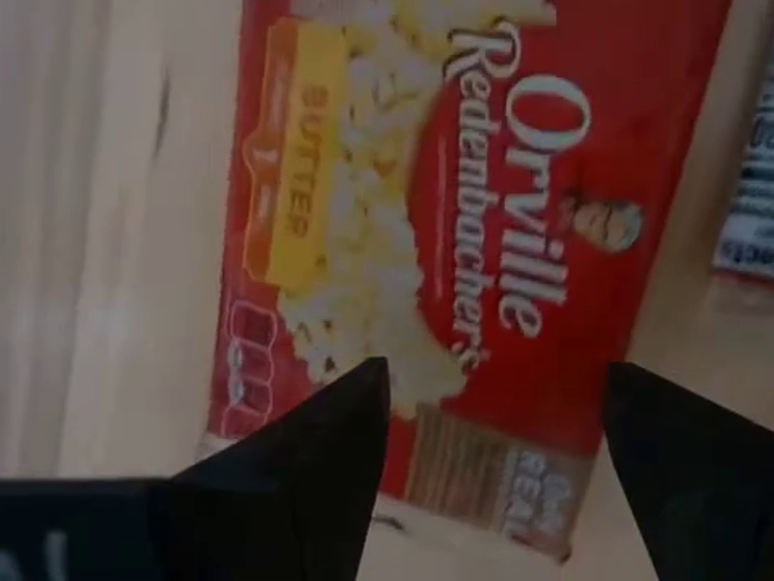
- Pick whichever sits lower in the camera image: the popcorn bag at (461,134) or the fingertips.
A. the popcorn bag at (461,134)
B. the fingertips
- B.
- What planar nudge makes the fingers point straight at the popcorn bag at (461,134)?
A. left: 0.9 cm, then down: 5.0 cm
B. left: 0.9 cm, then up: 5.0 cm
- B.
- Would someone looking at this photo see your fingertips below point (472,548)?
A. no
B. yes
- A.
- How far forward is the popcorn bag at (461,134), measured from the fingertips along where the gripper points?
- 1.3 cm
